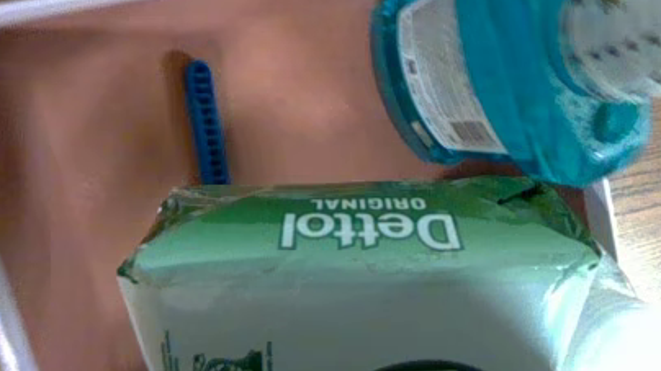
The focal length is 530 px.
The distance between the lens and the spot at pixel 401,133 is 24.9 centimeters.
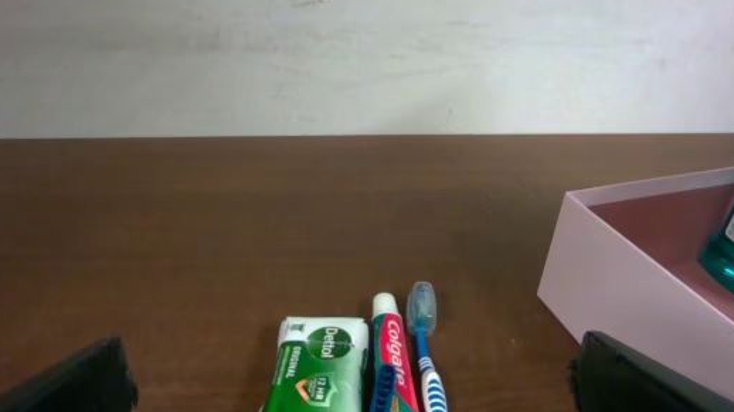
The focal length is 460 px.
The distance between the lens and the spot at pixel 244,371 is 29.5 centimeters.
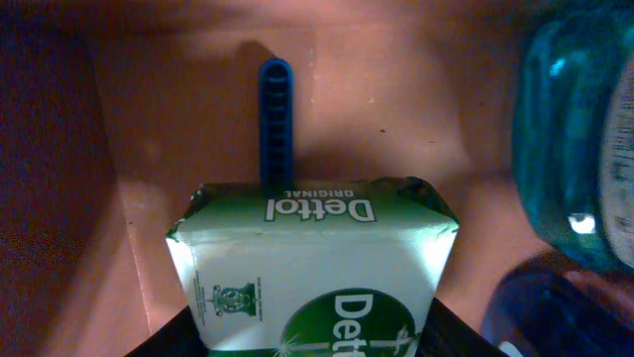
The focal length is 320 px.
The distance between the lens and the spot at pixel 283,266 is 5.9 centimeters.
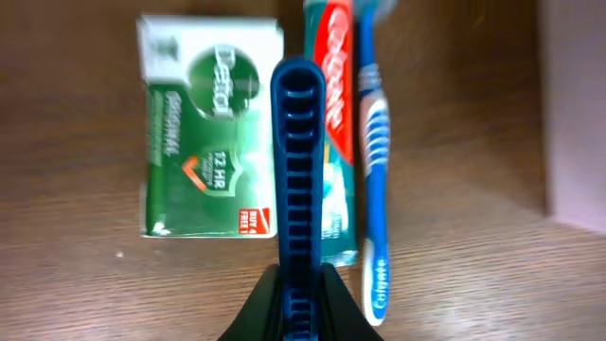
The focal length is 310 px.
The distance between the lens and the spot at pixel 109,294 is 14.9 centimeters.
